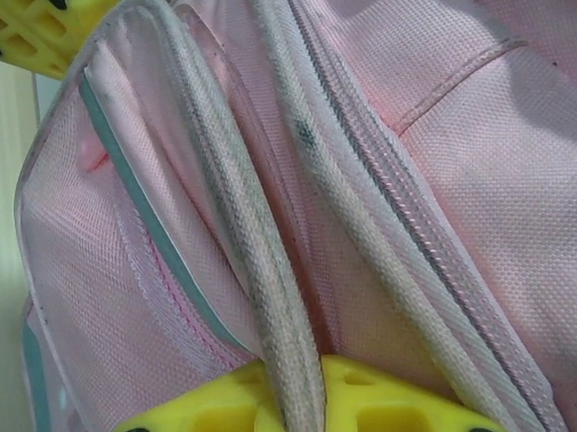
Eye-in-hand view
- So how far away from us is the spot at [360, 290] in this picture (centimetres)? Answer in JSON.
- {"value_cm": 8.6}
- For the log: distance between the spot at [309, 193] and the spot at [538, 198] (centimetres)? Answer in JSON.
- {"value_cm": 4.5}
- distance the spot at [423, 137] and the spot at [360, 290]
I need it in centimetres. Answer in JSON.
- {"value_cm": 3.6}
